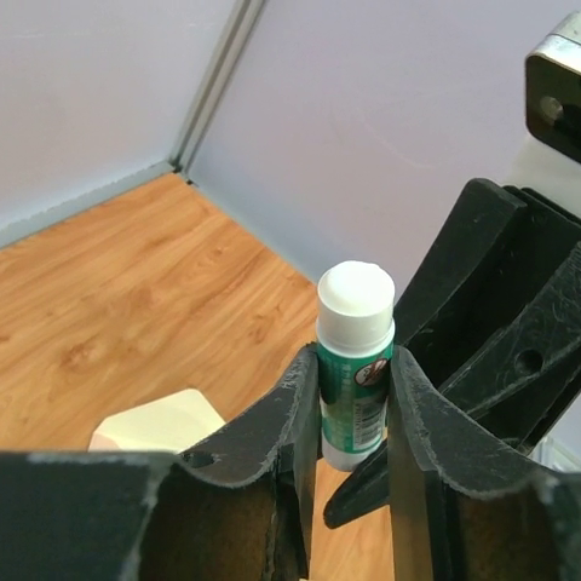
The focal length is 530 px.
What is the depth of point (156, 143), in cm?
81.6
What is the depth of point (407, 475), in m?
0.088
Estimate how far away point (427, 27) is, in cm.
69.0
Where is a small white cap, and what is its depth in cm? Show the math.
Pixel: (356, 283)
Edge pixels: (355, 262), (355, 352)
Apparent size = 352 − 262 = 90 px
Real size ≈ 2.1 cm
Distance from the camera = focal length × real size ÷ apparent size = 530 × 2.1 ÷ 90 = 12.4 cm
